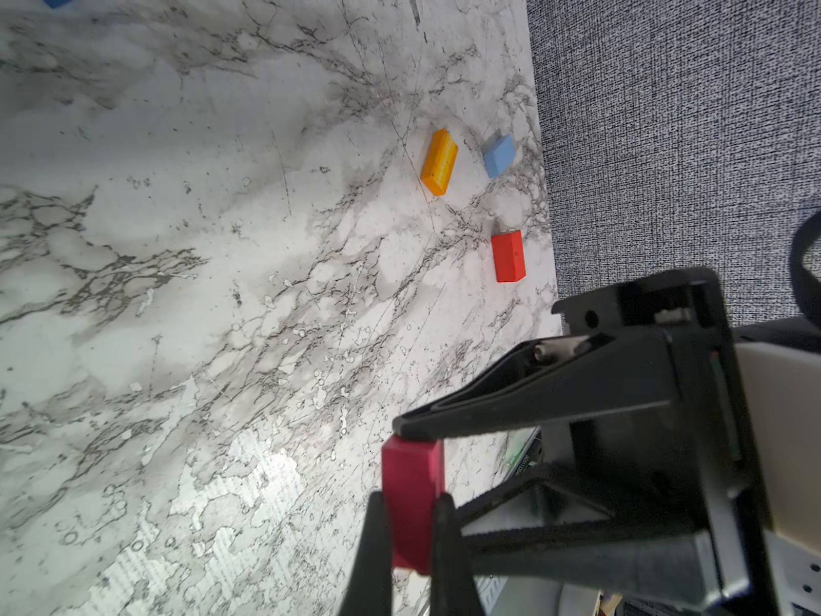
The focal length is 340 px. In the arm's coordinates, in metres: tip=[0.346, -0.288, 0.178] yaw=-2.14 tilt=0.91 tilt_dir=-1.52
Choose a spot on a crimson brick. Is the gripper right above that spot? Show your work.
Crimson brick: at (412, 496)
Spot straight below the gripper: (202, 407)
Error right in the image ≈ 0.000 m
Error up in the image ≈ 0.006 m (as if seen from straight overhead; perspective puts the point's pixel below the landing spot)
Image right, in the arm's axes = (cos(yaw), sin(yaw)) = (cos(-2.14), sin(-2.14)) = (-0.539, -0.842)
Image up, in the arm's axes = (-sin(yaw), cos(yaw)) = (0.842, -0.539)
Move = error right * image right + error up * image up = 0.000 * (-0.539, -0.842) + 0.006 * (0.842, -0.539) = (0.005, -0.003) m
Target = tip + move = (0.346, -0.288) + (0.005, -0.003) = (0.351, -0.291) m
Length of the move = sqrt(0.005^2 + (-0.003)^2) = 0.006 m
Lined up (within 0.02 m)? 0.006 < 0.02, so yes
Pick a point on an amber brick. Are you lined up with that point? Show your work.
Amber brick: at (441, 160)
Spot straight below the gripper: (202, 407)
Error right in the image ≈ 0.212 m
Error up in the image ≈ 0.203 m
Image right, in the arm's axes = (cos(yaw), sin(yaw)) = (cos(-2.14), sin(-2.14)) = (-0.539, -0.842)
Image up, in the arm's axes = (-sin(yaw), cos(yaw)) = (0.842, -0.539)
Move = error right * image right + error up * image up = 0.212 * (-0.539, -0.842) + 0.203 * (0.842, -0.539) = (0.057, -0.288) m
Target = tip + move = (0.346, -0.288) + (0.057, -0.288) = (0.403, -0.576) m
Length of the move = sqrt(0.057^2 + (-0.288)^2) = 0.294 m
Lined up (within 0.02 m)? 0.294 >= 0.02, so no
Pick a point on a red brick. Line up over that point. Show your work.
Red brick: at (507, 255)
Spot straight below the gripper: (202, 407)
Error right in the image ≈ 0.350 m
Error up in the image ≈ 0.129 m
Image right, in the arm's axes = (cos(yaw), sin(yaw)) = (cos(-2.14), sin(-2.14)) = (-0.539, -0.842)
Image up, in the arm's axes = (-sin(yaw), cos(yaw)) = (0.842, -0.539)
Move = error right * image right + error up * image up = 0.350 * (-0.539, -0.842) + 0.129 * (0.842, -0.539) = (-0.080, -0.364) m
Target = tip + move = (0.346, -0.288) + (-0.080, -0.364) = (0.266, -0.652) m
Length of the move = sqrt((-0.080)^2 + (-0.364)^2) = 0.373 m
Lined up before moving (within 0.02 m)? 0.373 >= 0.02, so no
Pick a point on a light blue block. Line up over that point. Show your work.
Light blue block: at (500, 155)
Spot straight below the gripper: (202, 407)
Error right in the image ≈ 0.333 m
Error up in the image ≈ 0.248 m
Image right, in the arm's axes = (cos(yaw), sin(yaw)) = (cos(-2.14), sin(-2.14)) = (-0.539, -0.842)
Image up, in the arm's axes = (-sin(yaw), cos(yaw)) = (0.842, -0.539)
Move = error right * image right + error up * image up = 0.333 * (-0.539, -0.842) + 0.248 * (0.842, -0.539) = (0.029, -0.414) m
Target = tip + move = (0.346, -0.288) + (0.029, -0.414) = (0.375, -0.702) m
Length of the move = sqrt(0.029^2 + (-0.414)^2) = 0.415 m
Lined up before moving (within 0.02 m)? 0.415 >= 0.02, so no
